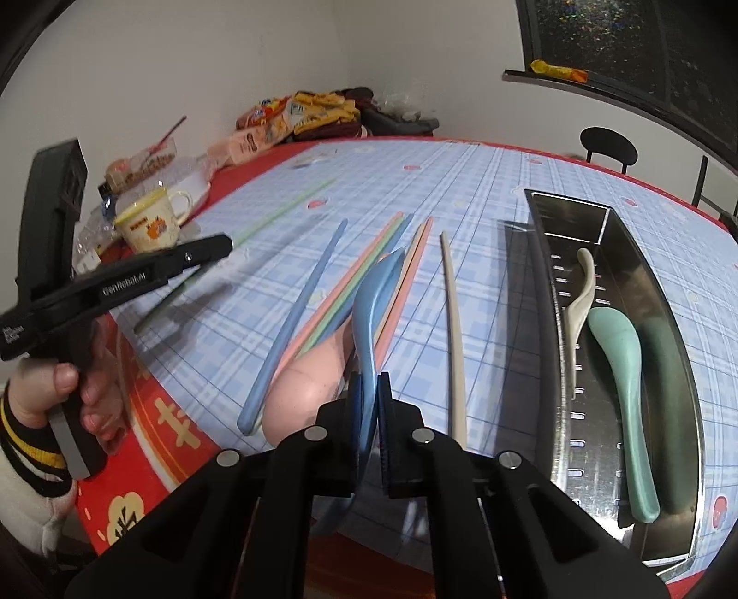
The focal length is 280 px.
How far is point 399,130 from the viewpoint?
2.970 ft

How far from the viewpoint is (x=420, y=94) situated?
998mm

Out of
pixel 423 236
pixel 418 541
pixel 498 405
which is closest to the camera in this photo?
pixel 418 541

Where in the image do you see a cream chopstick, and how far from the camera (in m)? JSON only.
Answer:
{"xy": [455, 332], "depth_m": 0.166}

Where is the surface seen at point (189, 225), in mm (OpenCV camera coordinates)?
(-288, -132, 383)

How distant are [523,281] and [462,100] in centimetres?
119.0

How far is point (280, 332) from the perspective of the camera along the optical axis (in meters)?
0.191

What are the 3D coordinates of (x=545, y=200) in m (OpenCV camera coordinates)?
(0.160, -0.096, 0.206)

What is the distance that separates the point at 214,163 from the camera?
22.82 inches

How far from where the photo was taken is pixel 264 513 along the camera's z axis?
1.81 inches

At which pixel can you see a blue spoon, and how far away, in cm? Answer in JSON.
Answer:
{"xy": [371, 304], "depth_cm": 14.6}

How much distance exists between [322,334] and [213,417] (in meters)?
0.090

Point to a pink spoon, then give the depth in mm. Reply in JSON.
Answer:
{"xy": [302, 392], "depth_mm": 134}

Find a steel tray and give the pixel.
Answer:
(663, 345)

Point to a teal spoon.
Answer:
(618, 360)

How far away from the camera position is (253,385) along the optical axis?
0.163 metres

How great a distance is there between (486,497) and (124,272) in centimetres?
17.2

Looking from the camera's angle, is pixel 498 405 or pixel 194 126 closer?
pixel 498 405

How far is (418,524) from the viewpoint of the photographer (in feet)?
0.316

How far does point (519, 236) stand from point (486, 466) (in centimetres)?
22.4

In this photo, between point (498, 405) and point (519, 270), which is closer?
point (498, 405)

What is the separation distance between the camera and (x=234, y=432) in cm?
14.0

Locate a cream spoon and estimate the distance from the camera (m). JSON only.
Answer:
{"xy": [579, 300], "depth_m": 0.138}
